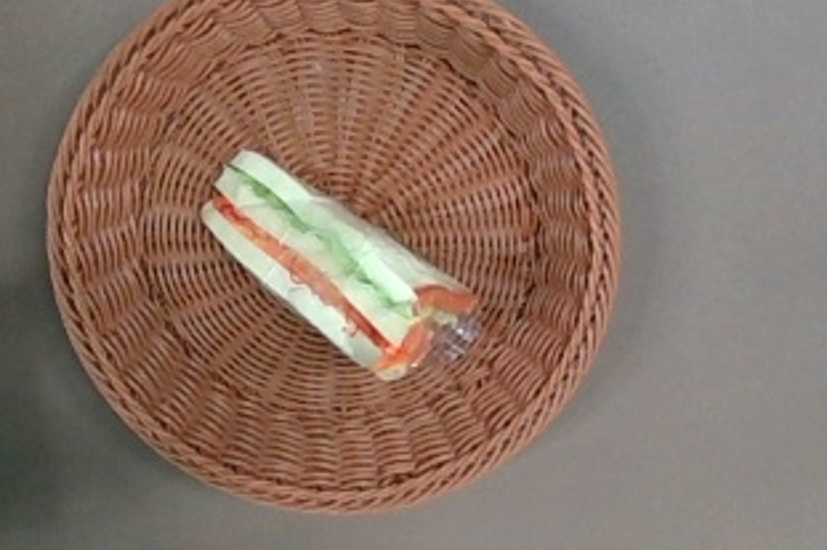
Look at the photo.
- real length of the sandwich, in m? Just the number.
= 0.163
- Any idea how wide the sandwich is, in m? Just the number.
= 0.055
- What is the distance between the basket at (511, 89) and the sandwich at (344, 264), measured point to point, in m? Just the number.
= 0.129
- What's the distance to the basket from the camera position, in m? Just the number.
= 0.523
